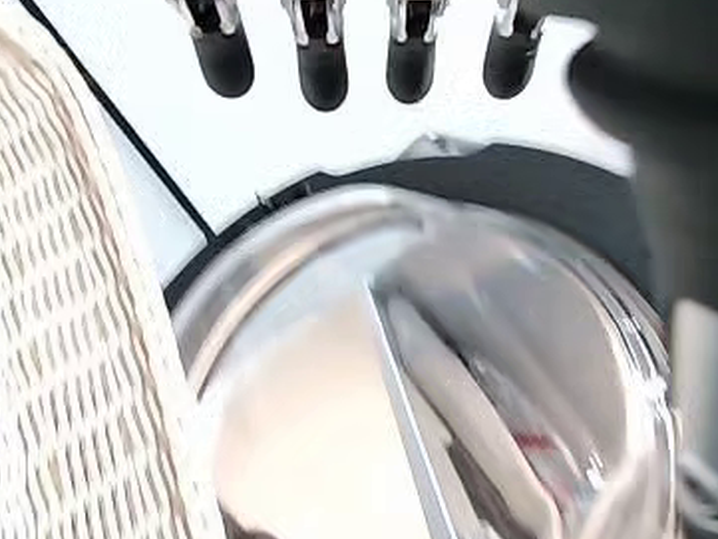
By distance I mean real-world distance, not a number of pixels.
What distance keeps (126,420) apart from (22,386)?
46 millimetres

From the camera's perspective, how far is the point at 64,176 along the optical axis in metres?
0.30

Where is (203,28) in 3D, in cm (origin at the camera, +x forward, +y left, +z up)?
(14.2, 3.6, 5.6)

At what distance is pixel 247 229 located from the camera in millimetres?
415

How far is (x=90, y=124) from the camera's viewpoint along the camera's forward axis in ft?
1.03

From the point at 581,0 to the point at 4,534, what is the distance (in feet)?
0.83

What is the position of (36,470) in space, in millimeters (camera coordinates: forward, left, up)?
(245, 129, -80)

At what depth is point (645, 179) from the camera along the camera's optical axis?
0.06 meters

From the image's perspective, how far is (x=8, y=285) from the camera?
0.27 metres

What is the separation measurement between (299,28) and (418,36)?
0.03 meters

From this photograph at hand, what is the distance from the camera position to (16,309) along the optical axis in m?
0.27

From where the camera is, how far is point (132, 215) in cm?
30.0

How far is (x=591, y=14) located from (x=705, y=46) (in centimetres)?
1.0

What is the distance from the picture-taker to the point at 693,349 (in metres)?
0.07

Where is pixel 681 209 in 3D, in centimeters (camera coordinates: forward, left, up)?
(6.2, -3.1, 0.6)

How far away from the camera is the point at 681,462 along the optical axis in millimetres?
79
